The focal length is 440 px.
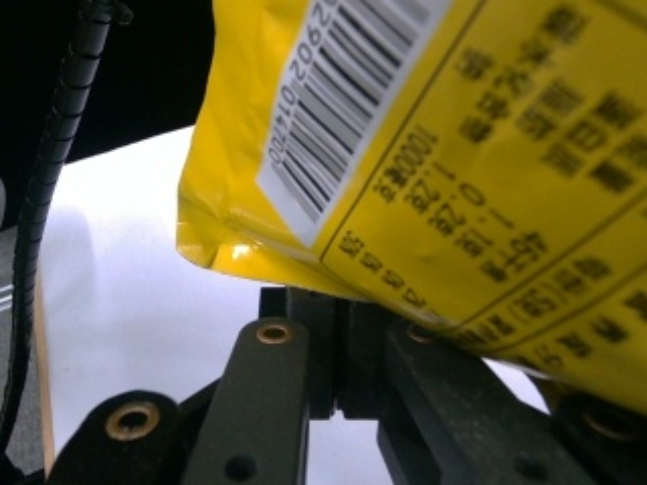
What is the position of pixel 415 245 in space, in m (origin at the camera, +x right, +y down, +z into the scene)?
(0.015, 0.000, 0.076)

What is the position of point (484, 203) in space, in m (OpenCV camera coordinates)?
(0.023, -0.006, 0.066)

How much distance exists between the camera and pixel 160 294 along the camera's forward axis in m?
0.248

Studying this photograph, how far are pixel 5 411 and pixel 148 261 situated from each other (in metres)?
0.130

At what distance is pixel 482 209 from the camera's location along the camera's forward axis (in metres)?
0.066

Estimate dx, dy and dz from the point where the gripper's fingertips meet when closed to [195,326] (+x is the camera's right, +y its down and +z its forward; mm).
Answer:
(-69, 39, 121)

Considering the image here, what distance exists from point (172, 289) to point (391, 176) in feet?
0.679

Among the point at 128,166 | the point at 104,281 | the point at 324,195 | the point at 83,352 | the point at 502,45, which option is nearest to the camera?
the point at 502,45

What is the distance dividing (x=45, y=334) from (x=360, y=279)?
0.220 metres

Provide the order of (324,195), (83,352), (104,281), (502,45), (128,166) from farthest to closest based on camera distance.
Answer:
1. (128,166)
2. (104,281)
3. (83,352)
4. (324,195)
5. (502,45)

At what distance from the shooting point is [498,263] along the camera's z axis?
7.0cm

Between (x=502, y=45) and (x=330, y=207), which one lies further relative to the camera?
(x=330, y=207)

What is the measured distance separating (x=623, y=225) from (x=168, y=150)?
1.096 feet

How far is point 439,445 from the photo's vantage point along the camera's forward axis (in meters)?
0.058

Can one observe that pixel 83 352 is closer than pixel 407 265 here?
No

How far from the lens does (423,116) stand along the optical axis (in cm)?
6.4

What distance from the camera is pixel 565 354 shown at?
7.3 centimetres

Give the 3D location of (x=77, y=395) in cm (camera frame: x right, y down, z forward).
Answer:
(-12.2, 7.6, 20.7)

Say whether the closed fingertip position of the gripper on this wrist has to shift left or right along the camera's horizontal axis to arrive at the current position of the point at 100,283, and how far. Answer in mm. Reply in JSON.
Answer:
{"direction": "left", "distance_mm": 134}

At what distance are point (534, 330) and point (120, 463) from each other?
0.063 meters

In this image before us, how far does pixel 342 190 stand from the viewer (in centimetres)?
7.9

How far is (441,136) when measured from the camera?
6.4 cm

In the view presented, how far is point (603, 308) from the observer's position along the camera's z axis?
0.064 meters

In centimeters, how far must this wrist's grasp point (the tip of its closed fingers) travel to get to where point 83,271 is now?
21.0

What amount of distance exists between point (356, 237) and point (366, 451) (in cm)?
14.0

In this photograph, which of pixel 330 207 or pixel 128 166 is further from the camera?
pixel 128 166

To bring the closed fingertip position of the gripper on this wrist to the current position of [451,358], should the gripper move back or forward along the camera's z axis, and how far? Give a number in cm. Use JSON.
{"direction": "back", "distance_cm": 4.3}
